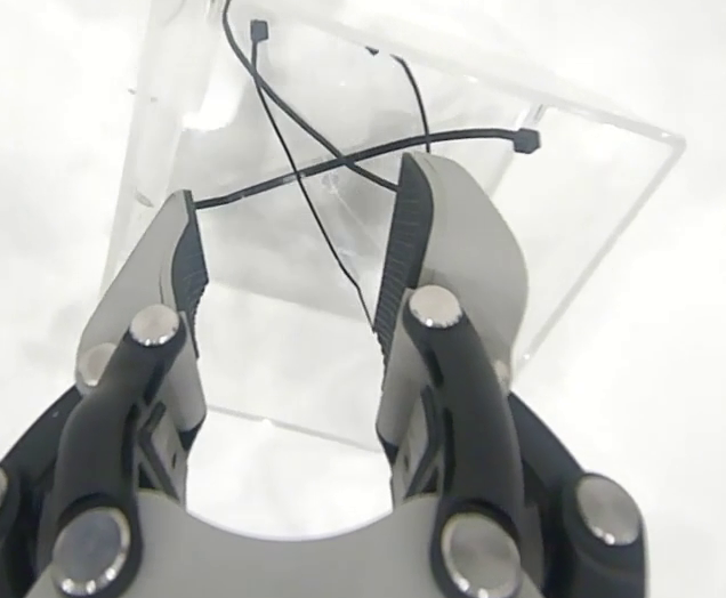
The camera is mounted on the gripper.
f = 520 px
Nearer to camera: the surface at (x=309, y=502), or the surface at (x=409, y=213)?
The surface at (x=409, y=213)
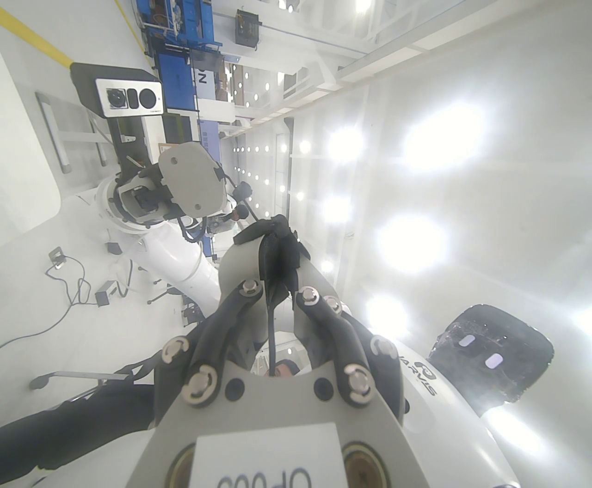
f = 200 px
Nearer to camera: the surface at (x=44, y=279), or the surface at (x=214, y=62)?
The surface at (x=44, y=279)
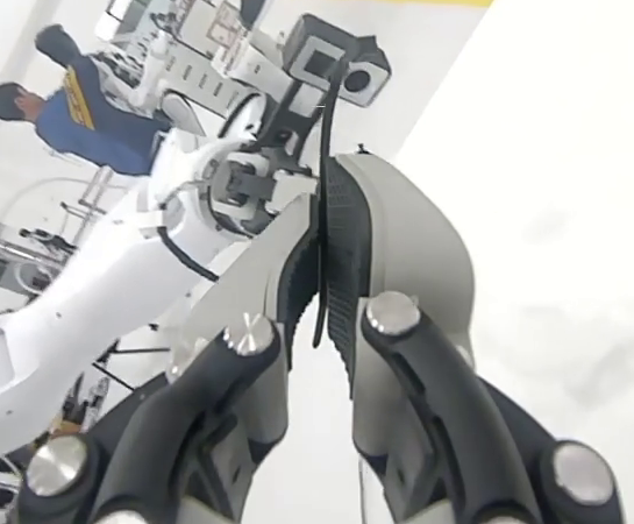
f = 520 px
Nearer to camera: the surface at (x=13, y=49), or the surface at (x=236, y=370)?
The surface at (x=236, y=370)
